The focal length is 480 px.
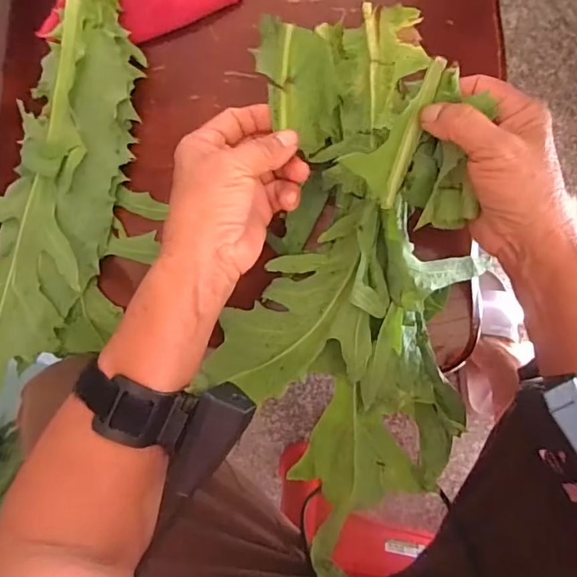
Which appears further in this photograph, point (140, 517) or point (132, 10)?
point (132, 10)

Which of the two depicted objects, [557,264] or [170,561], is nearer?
[557,264]

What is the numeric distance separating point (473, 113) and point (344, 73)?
114 millimetres

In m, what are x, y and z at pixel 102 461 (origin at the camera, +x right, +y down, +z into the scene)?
(-0.109, 0.102, 0.286)

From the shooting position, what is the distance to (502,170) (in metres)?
0.264

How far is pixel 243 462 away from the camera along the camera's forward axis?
2.598ft

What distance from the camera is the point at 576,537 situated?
1.031 feet

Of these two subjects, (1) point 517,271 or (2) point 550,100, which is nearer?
(1) point 517,271

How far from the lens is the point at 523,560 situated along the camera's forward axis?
1.138ft

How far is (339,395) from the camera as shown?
0.390 m

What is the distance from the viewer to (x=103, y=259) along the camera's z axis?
408 millimetres

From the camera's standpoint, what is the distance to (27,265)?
15.77 inches

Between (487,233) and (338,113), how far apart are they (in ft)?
0.475

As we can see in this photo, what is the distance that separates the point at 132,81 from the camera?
1.299 feet

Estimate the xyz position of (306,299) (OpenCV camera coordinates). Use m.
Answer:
(0.014, 0.008, 0.372)

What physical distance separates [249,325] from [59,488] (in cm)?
16.8

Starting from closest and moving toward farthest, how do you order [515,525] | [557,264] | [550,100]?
1. [557,264]
2. [515,525]
3. [550,100]

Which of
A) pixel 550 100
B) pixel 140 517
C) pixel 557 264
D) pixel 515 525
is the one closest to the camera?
pixel 557 264

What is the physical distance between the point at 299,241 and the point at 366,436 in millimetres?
163

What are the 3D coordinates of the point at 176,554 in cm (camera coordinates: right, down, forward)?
(-7.8, 18.6, 34.1)

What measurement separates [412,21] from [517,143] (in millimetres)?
127

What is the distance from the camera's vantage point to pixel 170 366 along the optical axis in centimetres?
29.7

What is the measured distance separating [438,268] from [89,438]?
0.255 meters
